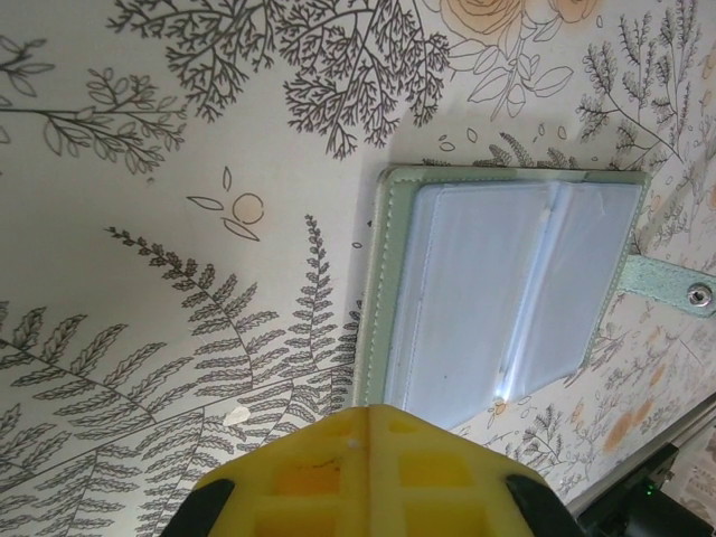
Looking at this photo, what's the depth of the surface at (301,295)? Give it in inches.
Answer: 4.6 inches
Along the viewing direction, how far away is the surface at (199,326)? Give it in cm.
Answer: 10.3 centimetres
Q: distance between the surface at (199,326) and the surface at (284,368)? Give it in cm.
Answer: 3.0 centimetres
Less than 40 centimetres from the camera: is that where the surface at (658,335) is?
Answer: yes
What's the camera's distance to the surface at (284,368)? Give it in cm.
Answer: 12.2 centimetres
